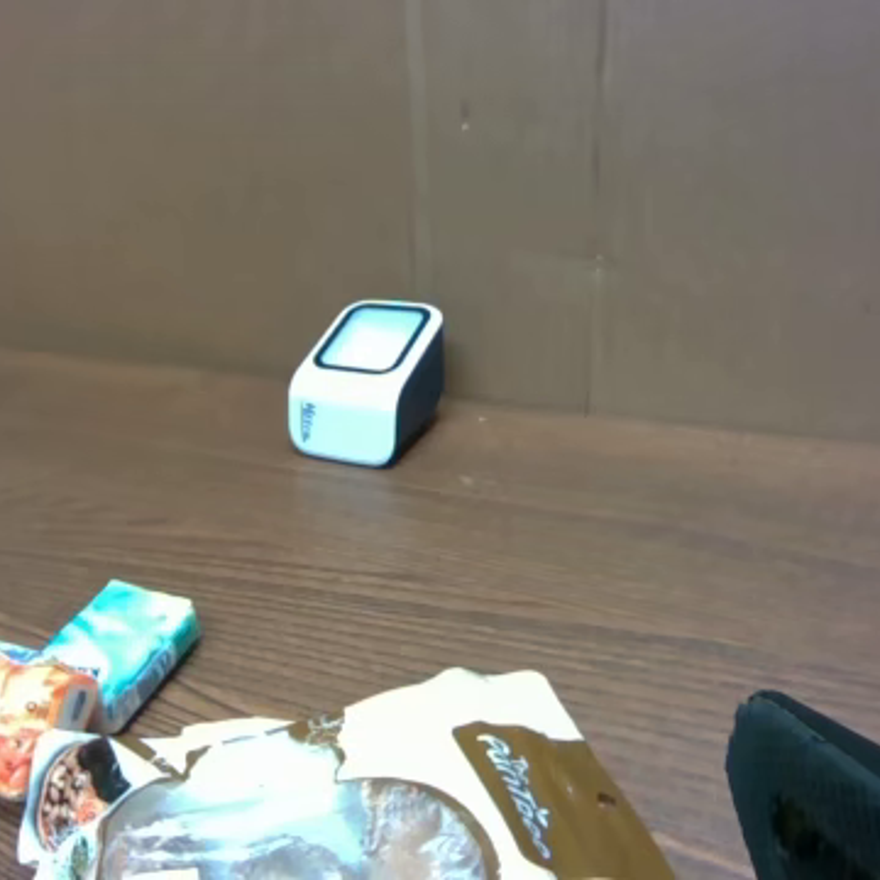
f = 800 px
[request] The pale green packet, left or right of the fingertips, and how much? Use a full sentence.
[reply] Compared with the fingertips, the pale green packet sits off to the side by 10.8 cm left.
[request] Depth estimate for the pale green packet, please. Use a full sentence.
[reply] The range from the camera to the pale green packet is 37.6 cm.
